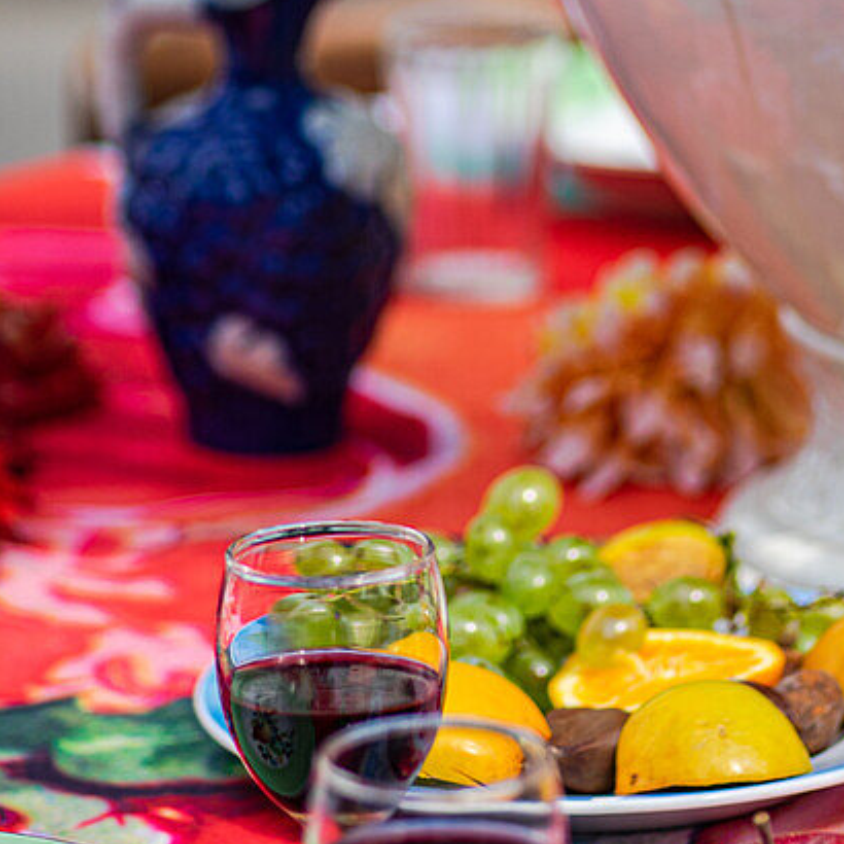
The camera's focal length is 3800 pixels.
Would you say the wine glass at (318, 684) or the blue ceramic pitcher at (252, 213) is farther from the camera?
the blue ceramic pitcher
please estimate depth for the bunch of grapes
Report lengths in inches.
47.9 inches
